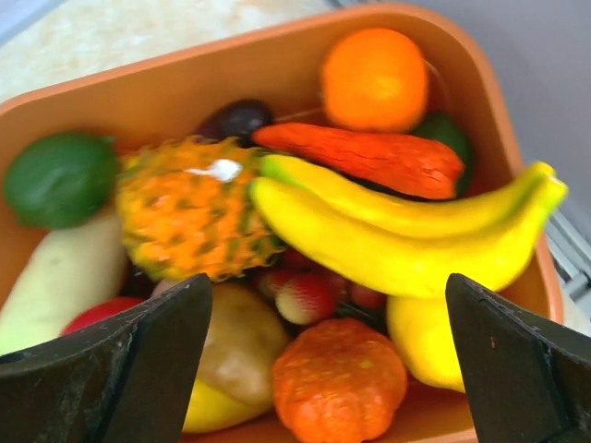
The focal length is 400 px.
**Looking at this frame, should the TCP go left to align with the banana at (411, 219)?**
no

**Along the gripper's forward direction, how far do the fingertips have left to the banana at (411, 219) in mm? Leave out the unit.**
75

